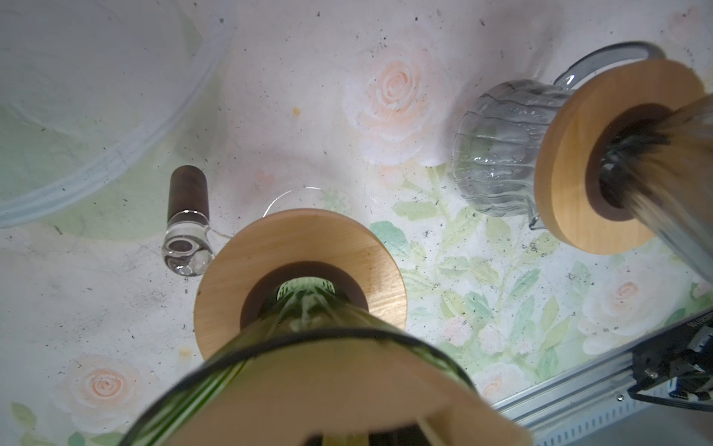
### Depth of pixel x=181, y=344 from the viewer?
Roughly 25 centimetres from the viewpoint.

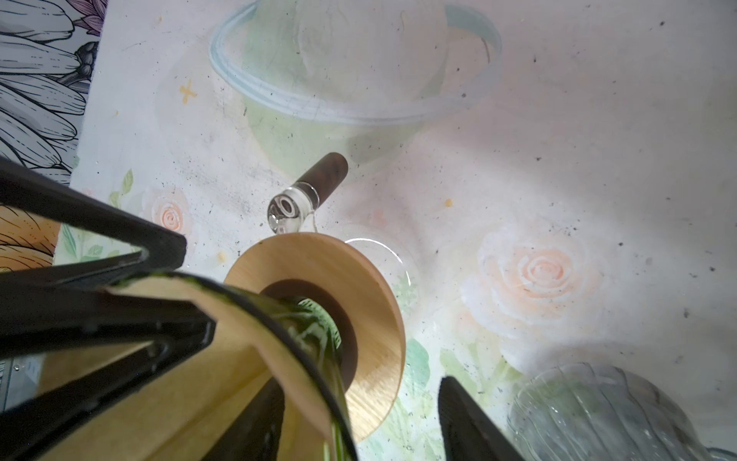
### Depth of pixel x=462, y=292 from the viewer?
Roughly 22 centimetres from the viewpoint.

